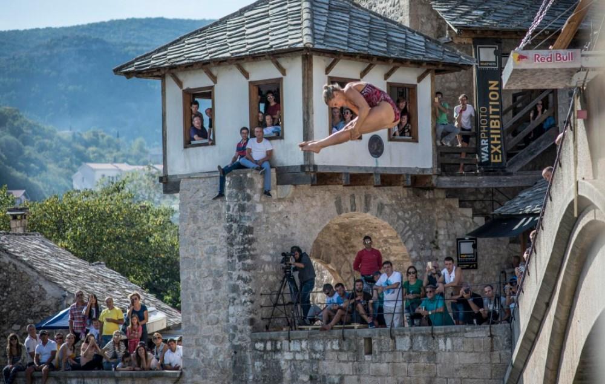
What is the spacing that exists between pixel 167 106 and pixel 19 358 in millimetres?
6127

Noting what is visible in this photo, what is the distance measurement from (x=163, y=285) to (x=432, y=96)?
28168 millimetres

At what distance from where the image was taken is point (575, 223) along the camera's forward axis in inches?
568

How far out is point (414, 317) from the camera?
2192 centimetres

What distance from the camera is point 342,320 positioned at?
2288 cm

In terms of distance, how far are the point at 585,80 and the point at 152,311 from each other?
642 inches

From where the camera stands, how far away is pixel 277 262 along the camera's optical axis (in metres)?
24.3

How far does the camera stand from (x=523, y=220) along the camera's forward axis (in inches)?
957

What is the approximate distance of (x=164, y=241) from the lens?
52531 millimetres

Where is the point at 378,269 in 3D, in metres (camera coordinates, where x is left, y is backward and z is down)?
(-1.40, -24.31, 1.43)

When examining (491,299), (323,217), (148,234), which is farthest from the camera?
(148,234)

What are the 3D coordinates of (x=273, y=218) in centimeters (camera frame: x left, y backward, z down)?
(53, -2441, 49)

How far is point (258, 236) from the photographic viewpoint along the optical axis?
24250 mm

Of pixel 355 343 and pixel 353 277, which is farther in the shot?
pixel 353 277

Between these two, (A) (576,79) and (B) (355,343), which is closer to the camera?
(A) (576,79)

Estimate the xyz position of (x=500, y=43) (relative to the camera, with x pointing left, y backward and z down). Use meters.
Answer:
(-4.13, -27.50, -3.09)

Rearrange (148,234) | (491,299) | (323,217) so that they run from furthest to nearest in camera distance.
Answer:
(148,234)
(323,217)
(491,299)

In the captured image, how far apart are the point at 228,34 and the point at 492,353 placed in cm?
865

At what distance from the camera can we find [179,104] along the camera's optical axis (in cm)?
2570

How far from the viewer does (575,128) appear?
1373 centimetres

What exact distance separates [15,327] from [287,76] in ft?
34.3

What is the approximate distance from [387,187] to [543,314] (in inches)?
367

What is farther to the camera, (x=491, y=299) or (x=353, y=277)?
(x=353, y=277)
